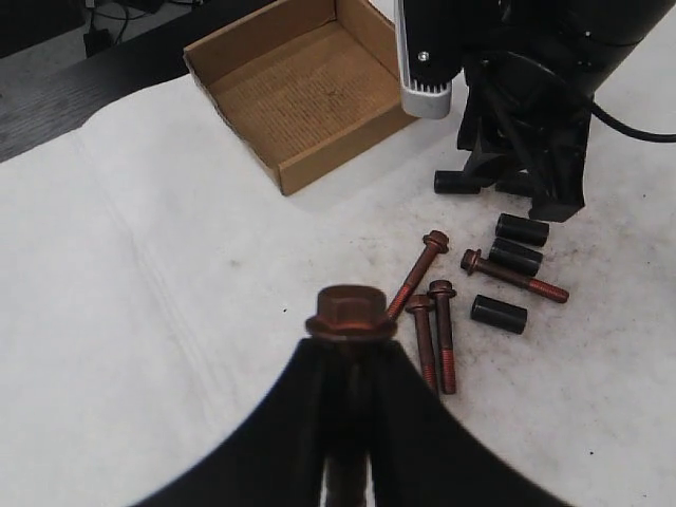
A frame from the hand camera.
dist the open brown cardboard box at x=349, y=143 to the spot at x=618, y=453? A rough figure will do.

about 0.27 m

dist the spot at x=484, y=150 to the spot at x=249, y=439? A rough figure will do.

about 0.26 m

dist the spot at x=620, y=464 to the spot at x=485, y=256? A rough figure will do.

about 0.15 m

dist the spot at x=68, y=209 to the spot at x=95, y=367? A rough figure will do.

about 0.13 m

